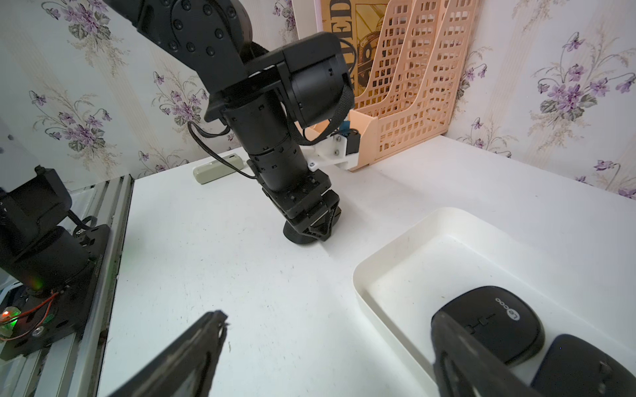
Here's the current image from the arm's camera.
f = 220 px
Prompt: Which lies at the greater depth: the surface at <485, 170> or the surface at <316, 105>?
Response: The surface at <485, 170>

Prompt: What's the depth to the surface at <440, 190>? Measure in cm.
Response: 40.1 cm

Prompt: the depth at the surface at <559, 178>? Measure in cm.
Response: 40.2 cm

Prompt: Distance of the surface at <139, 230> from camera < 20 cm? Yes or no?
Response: No

